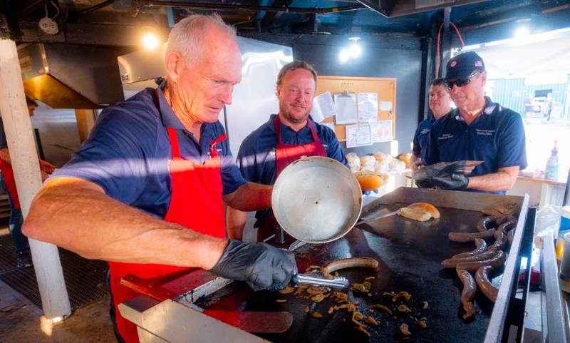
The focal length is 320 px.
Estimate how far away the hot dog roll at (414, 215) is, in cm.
223.8
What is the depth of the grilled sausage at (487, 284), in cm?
135.7
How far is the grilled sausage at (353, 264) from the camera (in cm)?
158.4
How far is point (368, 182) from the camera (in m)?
2.092
